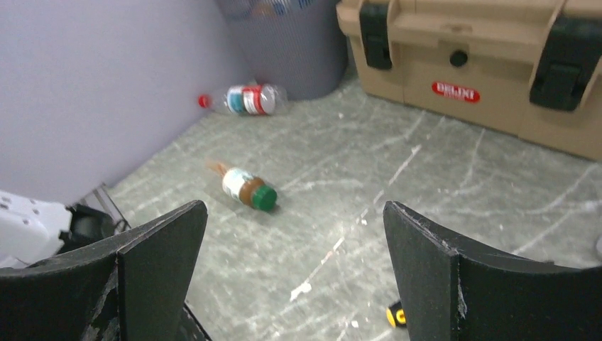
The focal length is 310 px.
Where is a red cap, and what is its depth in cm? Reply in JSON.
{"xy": [204, 99], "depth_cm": 75.2}
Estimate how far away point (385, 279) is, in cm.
39.2
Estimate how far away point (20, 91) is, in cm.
53.4
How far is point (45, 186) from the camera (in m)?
0.616
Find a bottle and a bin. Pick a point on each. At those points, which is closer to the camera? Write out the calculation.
Bottle: at (245, 187), depth ≈ 49.8 cm
Bin: at (490, 62), depth ≈ 41.6 cm
Comparison: 41.6 < 49.8
Closer: bin
